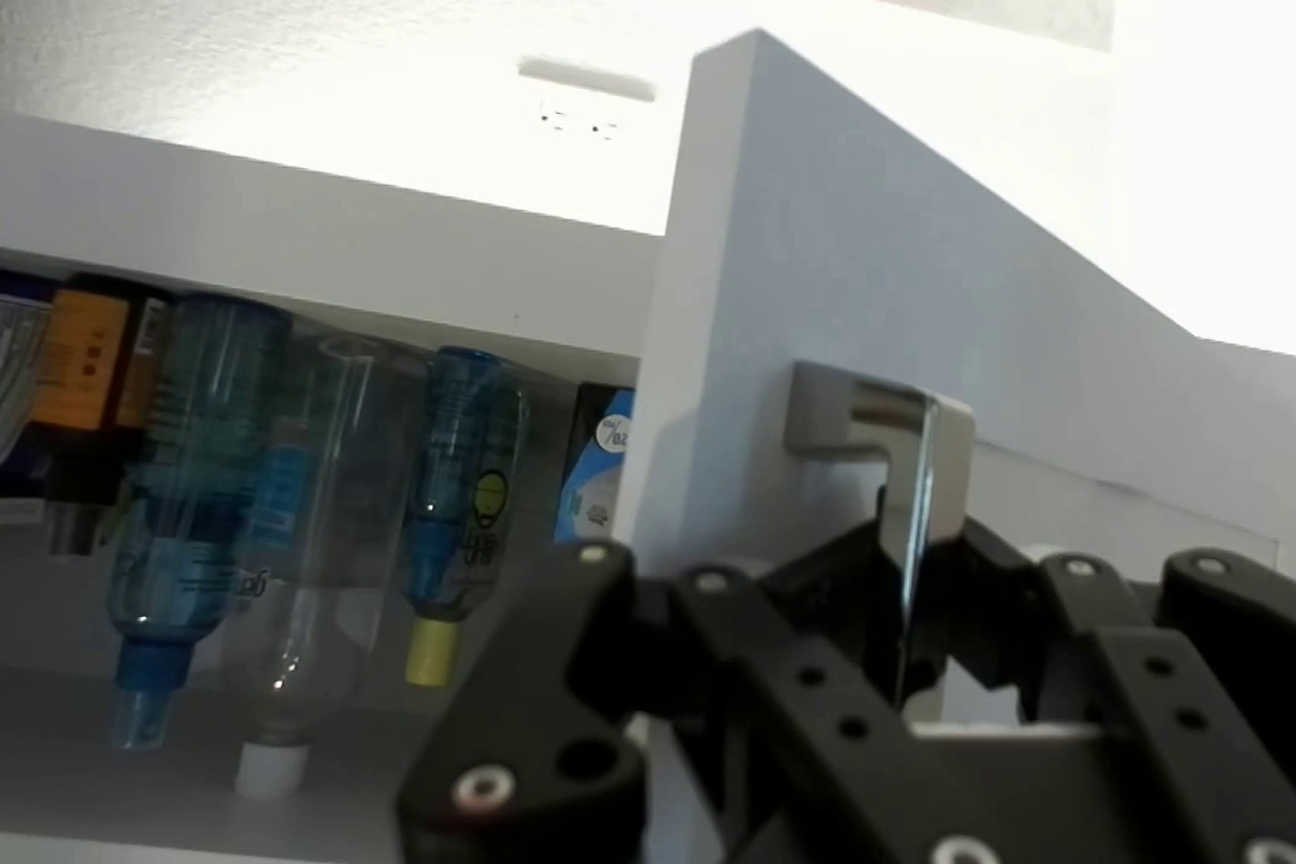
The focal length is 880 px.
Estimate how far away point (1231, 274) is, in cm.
58.4
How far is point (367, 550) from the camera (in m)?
0.452
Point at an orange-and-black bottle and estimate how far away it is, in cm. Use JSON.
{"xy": [90, 361], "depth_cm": 37.8}
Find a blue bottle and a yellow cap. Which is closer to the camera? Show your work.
Blue bottle: pixel (193, 480), depth ≈ 39.2 cm
Yellow cap: pixel (432, 649), depth ≈ 49.8 cm
Compare the depths: 39.2 < 49.8
Closer: blue bottle
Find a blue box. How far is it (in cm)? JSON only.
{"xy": [594, 480], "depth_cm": 37.3}
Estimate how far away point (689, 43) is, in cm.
74.4
